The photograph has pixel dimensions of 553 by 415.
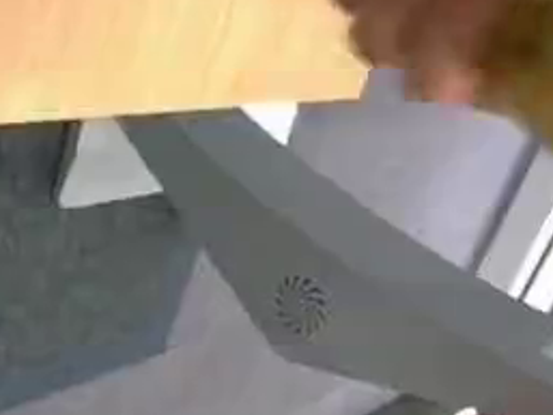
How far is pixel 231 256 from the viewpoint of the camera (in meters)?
1.513

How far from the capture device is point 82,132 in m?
1.638

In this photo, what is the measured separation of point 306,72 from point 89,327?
1.577 metres

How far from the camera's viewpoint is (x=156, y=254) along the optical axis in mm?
2116

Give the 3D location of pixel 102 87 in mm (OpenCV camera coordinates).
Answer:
(-89, -61, 489)

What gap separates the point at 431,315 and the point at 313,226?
0.811 ft

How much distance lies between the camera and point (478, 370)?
48.61 inches

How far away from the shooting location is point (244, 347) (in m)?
2.725

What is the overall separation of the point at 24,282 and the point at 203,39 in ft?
4.599

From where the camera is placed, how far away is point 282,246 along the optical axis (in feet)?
4.709

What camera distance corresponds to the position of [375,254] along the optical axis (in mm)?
1404

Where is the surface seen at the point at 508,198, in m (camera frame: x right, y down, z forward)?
(0.852, -0.029, 3.385)

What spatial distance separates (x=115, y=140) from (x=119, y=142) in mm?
22

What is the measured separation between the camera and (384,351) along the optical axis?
1.338m

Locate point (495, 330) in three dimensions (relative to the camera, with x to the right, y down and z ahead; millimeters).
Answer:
(305, 171, 1269)

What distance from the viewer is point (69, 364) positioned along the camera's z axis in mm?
2108

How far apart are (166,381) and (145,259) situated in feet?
1.745
